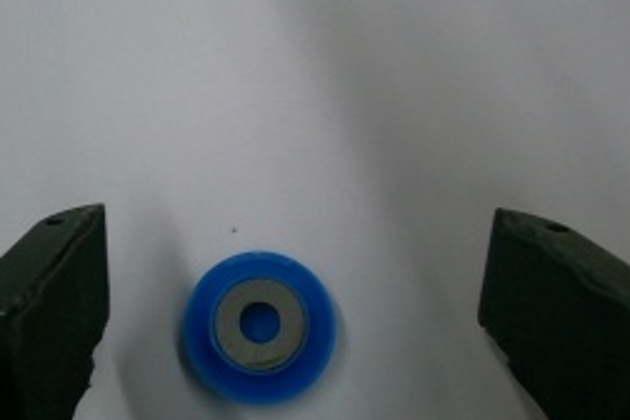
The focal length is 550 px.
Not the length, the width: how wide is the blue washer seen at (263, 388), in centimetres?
about 3 centimetres
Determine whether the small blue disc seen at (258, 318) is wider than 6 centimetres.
no
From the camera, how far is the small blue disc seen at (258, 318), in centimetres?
about 11 centimetres
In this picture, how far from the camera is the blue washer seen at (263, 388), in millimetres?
about 101 millimetres
